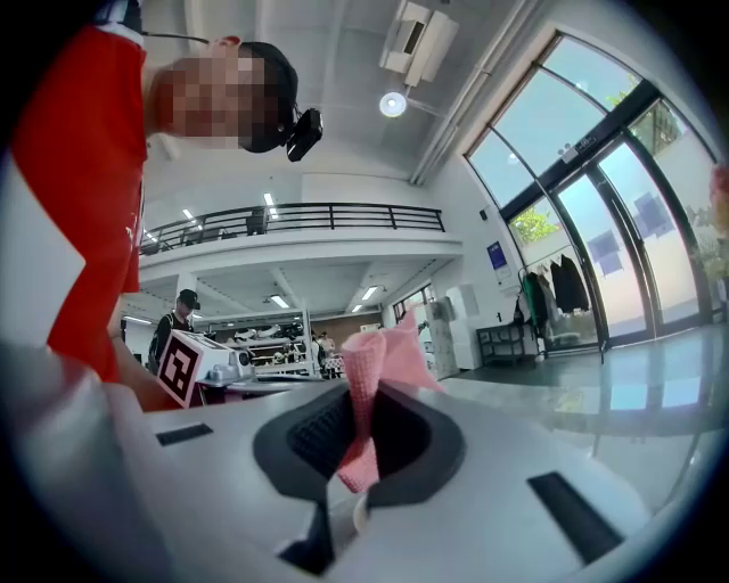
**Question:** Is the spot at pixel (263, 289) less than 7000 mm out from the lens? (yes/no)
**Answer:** Yes

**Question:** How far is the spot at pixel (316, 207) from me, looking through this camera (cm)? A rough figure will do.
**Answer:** 330

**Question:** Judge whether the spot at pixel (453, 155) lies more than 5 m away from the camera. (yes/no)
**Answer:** No

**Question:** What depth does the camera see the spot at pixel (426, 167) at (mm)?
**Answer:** 3737

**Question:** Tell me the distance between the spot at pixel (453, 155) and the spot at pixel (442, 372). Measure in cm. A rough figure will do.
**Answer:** 527

